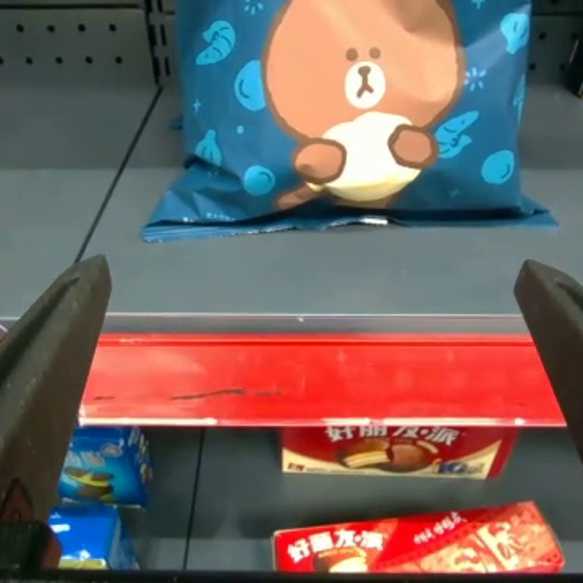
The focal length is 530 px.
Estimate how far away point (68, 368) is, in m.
0.099
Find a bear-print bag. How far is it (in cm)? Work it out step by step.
Location: (355, 96)
Endpoints: (183, 120), (522, 106)
Apparent span = √((522 − 183)² + (120 − 106)²) = 339 px
True span ≈ 17.2 cm
Distance = focal length × true span / apparent span = 530 × 17.2 / 339 = 26.9 cm
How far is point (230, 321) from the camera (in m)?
0.234
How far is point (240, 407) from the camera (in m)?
0.244
